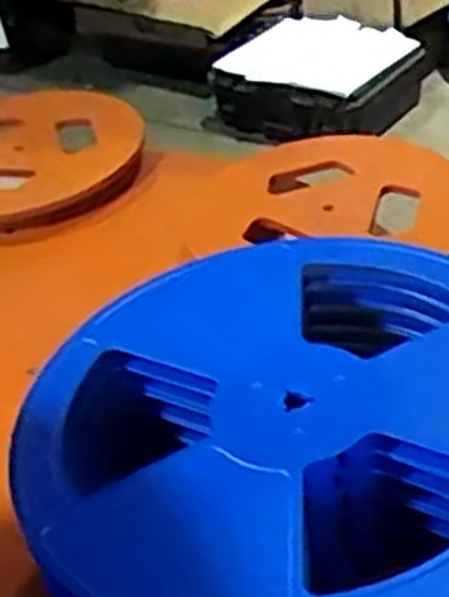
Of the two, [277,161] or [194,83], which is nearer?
[277,161]

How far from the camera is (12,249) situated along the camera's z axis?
1039mm

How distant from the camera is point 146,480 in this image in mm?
520

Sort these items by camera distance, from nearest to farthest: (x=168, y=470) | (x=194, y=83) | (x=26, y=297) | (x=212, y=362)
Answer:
(x=168, y=470) < (x=212, y=362) < (x=26, y=297) < (x=194, y=83)

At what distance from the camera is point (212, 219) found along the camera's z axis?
3.616ft

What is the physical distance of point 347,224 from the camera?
0.925 m

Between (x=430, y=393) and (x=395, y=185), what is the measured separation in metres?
0.438

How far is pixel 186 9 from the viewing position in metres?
2.534

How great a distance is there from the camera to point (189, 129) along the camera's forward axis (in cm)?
234.2

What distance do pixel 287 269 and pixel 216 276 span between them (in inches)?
1.89

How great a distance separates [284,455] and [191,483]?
5.3 centimetres

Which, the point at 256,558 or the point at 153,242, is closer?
the point at 256,558

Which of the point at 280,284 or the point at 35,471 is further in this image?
the point at 280,284

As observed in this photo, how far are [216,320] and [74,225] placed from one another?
0.465 metres

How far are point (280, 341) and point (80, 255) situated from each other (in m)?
0.511

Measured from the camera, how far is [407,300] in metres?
0.642

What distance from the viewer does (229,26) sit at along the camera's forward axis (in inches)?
98.05

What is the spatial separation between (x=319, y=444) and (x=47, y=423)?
16.5 cm

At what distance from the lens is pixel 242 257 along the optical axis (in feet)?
2.192

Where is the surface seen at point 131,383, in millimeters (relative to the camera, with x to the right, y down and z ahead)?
(-60, 55, 628)

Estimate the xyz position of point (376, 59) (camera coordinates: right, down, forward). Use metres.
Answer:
(0.342, -0.533, 2.192)

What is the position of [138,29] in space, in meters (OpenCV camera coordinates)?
(-0.216, -0.694, 2.618)

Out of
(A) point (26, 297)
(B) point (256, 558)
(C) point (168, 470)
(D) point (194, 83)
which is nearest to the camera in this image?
(B) point (256, 558)
